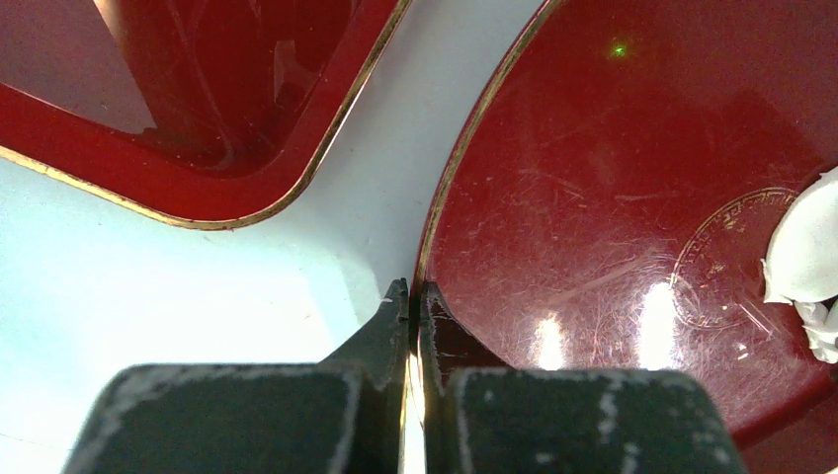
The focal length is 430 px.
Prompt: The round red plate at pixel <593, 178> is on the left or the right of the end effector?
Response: right

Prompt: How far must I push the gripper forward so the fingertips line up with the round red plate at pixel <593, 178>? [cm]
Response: 2.6

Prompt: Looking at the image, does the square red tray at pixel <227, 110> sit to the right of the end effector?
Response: No.

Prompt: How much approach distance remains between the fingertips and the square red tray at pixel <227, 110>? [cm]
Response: 2.5

